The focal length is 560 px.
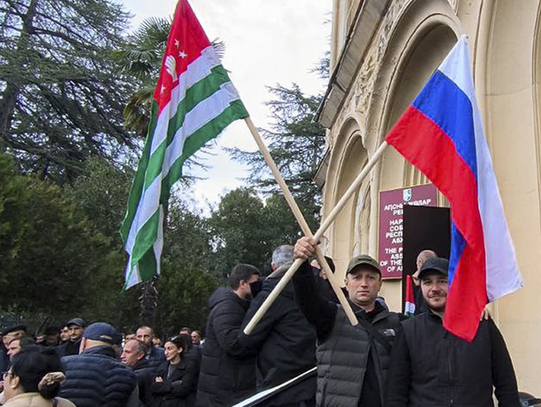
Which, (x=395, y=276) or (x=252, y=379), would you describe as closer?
(x=252, y=379)

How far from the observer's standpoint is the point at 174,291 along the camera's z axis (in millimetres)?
24754

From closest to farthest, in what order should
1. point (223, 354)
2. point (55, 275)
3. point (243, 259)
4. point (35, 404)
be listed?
1. point (35, 404)
2. point (223, 354)
3. point (55, 275)
4. point (243, 259)

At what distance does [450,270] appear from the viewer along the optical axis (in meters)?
3.20

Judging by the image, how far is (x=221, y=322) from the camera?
15.7 ft

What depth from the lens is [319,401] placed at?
11.0ft

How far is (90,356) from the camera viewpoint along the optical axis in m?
3.97

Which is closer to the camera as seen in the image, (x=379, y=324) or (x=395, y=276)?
(x=379, y=324)

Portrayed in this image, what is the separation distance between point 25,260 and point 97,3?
2189 cm

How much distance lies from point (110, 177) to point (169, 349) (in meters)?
22.0

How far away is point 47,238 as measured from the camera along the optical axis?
58.6 ft

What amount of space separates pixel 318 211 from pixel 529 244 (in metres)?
27.8

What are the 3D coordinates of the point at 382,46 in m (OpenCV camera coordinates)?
(2.11, -2.96, 10.66)

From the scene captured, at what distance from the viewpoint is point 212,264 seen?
110 ft

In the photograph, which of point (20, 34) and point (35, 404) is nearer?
point (35, 404)

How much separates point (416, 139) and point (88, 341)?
8.93 ft

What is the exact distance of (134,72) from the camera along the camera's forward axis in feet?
56.5

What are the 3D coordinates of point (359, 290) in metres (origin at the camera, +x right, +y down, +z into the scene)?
(0.55, 0.54, 3.48)

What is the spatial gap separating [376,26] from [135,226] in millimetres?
8771

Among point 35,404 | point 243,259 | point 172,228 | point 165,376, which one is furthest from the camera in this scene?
point 243,259

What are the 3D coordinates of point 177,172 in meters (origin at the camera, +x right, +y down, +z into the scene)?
(-0.69, -0.23, 4.23)

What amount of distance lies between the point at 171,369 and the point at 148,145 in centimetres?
288

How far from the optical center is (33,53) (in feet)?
97.8
